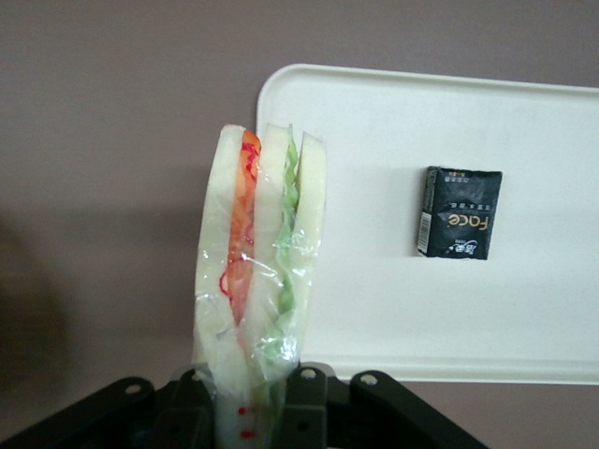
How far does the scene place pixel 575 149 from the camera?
31.3cm

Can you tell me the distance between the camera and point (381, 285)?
1.066ft

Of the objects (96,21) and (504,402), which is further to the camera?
(504,402)

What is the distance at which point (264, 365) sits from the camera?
0.110 metres

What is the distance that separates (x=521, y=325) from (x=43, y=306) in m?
0.433

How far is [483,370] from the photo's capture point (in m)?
0.346

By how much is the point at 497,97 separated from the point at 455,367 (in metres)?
0.245

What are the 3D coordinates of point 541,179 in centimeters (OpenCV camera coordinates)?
(21.0, -4.4, 31.6)

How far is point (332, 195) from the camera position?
30.7cm

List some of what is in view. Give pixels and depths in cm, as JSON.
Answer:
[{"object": "tray", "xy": [525, 121], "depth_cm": 30.6}, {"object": "black box", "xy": [458, 212], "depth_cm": 28.9}]

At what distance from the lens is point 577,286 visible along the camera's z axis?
0.336 metres

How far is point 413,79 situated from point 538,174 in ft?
0.458

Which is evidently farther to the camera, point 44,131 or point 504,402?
point 504,402

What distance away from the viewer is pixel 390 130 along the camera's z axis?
30.1 cm

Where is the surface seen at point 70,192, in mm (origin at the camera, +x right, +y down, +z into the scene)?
(-190, -31, 296)

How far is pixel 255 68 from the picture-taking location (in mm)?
287

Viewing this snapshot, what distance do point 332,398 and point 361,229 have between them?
0.706ft

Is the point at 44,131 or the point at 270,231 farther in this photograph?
the point at 44,131
